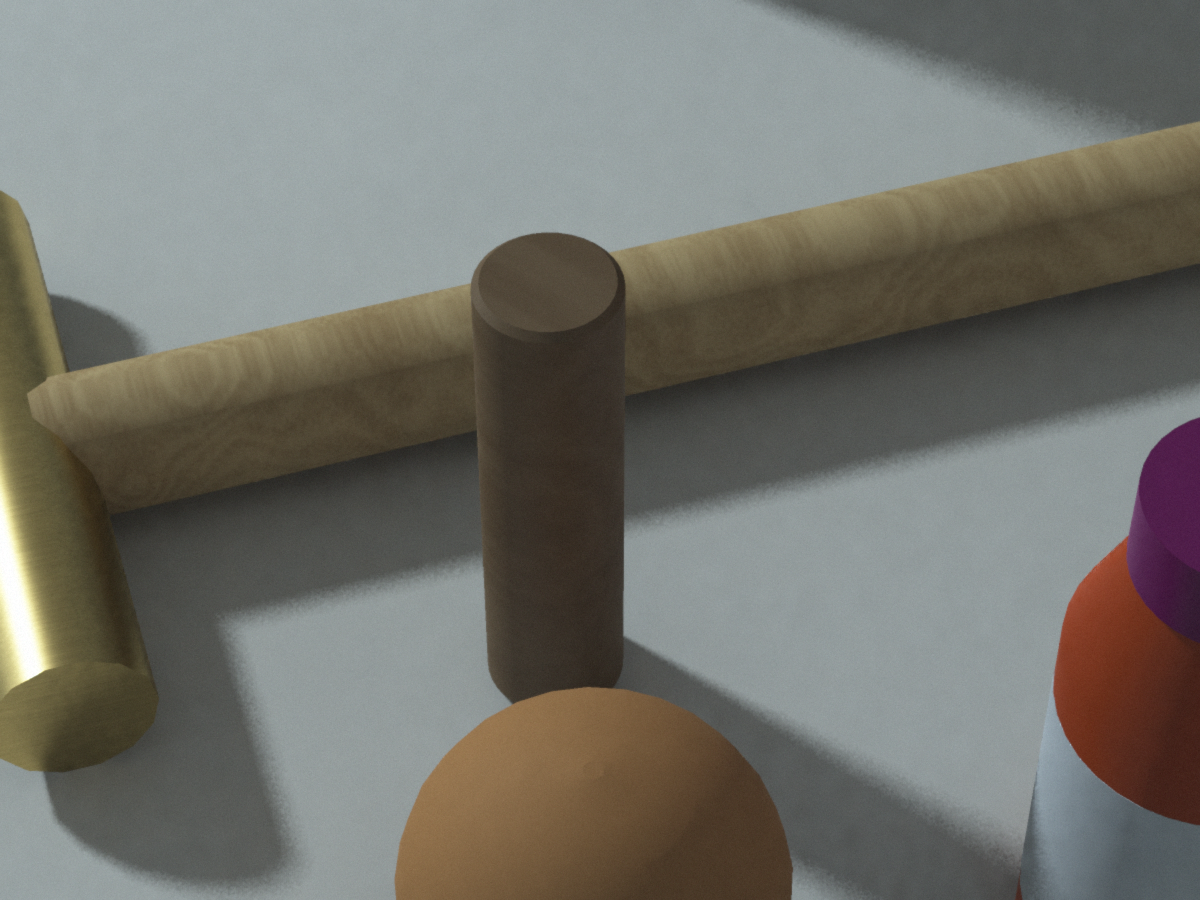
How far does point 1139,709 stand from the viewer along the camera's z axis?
417 millimetres

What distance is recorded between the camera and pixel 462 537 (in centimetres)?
53.7

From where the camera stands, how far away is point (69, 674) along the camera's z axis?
488 mm

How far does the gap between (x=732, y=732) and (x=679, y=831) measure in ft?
0.255

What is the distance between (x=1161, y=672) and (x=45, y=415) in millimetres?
198

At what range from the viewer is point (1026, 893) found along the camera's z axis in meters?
0.468

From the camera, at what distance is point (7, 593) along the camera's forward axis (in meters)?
0.497

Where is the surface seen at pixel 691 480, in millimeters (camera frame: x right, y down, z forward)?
(16, 5, 545)

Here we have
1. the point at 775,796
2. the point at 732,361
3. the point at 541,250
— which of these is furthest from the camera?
the point at 732,361

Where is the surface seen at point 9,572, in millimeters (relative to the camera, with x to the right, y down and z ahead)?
(-92, 19, 499)

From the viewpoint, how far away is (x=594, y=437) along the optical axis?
0.465 metres

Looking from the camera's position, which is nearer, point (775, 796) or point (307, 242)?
point (775, 796)

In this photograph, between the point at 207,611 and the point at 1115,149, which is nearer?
the point at 207,611

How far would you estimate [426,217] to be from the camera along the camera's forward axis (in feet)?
1.927

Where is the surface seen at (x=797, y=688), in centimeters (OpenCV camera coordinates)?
(3.2, 3.8, 51.6)

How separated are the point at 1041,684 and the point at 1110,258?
0.085m

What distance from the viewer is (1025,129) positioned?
23.73 inches

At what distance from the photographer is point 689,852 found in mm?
433

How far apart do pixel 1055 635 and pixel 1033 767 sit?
0.027 m

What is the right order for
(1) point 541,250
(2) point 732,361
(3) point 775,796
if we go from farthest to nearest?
(2) point 732,361 > (3) point 775,796 > (1) point 541,250

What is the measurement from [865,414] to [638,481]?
42mm

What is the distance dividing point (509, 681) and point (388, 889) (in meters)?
0.040
